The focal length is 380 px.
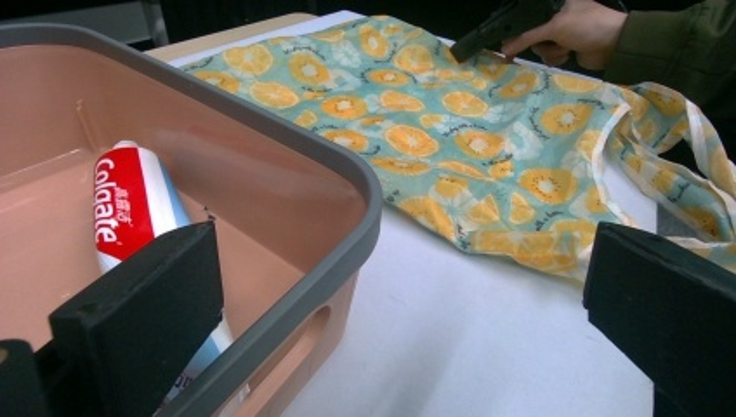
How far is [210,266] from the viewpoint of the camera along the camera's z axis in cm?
8.1

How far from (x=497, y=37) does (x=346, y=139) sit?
0.800 feet

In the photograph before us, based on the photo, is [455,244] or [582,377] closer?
[582,377]

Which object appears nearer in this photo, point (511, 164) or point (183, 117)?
point (183, 117)

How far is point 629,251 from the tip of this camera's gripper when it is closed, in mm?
58

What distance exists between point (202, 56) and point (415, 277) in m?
0.38

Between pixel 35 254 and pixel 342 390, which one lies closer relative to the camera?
pixel 342 390

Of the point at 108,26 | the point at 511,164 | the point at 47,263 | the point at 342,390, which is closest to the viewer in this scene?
the point at 342,390

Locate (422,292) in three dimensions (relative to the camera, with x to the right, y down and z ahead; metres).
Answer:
(0.032, 0.049, 0.220)

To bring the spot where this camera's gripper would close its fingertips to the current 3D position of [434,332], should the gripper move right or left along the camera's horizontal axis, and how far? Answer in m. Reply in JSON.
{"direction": "right", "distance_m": 0.026}

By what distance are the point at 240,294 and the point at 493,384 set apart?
0.14 metres

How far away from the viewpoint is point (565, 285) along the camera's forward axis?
233 mm

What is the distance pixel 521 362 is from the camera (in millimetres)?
194

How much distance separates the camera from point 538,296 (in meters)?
0.23

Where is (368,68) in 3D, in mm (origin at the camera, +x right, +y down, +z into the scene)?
(1, -160, 430)

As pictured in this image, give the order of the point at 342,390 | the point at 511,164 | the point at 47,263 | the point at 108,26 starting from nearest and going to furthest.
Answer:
the point at 342,390 < the point at 47,263 < the point at 511,164 < the point at 108,26

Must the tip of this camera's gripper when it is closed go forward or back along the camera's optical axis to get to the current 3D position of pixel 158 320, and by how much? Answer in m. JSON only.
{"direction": "back", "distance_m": 0.050}

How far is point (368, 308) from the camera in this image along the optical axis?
20.8 centimetres

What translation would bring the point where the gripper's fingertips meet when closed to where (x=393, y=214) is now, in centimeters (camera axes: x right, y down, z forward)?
(0.8, -0.3, 15.1)

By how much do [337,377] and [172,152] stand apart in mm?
171

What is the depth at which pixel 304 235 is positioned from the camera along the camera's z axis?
0.20m

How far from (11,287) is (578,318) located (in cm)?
30.9

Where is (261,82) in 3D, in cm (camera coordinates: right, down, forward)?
(-10.8, -12.7, 37.8)

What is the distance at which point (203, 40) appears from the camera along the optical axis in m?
0.49

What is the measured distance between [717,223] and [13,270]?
0.45 meters

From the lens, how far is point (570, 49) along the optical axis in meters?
0.42

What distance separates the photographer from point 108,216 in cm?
18.6
